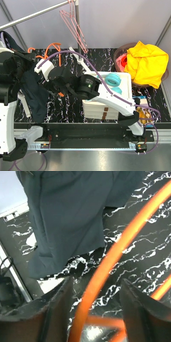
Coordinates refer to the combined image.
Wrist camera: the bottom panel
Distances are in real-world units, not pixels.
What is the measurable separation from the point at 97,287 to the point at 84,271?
0.43 metres

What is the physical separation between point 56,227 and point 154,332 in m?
0.26

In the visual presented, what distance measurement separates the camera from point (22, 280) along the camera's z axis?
0.52 metres

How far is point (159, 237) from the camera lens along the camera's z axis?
574 millimetres

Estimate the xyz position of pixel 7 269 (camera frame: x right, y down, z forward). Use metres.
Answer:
(-0.229, 0.038, 0.509)

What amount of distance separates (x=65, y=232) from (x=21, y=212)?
0.32 m

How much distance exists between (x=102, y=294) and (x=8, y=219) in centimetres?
39.5

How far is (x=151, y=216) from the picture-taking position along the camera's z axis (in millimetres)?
598

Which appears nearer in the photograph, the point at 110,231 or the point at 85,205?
the point at 85,205

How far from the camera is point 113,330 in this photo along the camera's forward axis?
19.01 inches

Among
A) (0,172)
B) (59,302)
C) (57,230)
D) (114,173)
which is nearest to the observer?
(59,302)

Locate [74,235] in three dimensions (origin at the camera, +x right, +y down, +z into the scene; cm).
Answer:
(-2.6, -5.2, 41.1)

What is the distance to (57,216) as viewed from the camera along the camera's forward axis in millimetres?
275

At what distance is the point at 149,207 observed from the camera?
0.12 m

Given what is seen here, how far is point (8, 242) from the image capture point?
0.55 metres

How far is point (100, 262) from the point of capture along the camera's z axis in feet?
1.78

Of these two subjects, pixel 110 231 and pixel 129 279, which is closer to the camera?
pixel 129 279
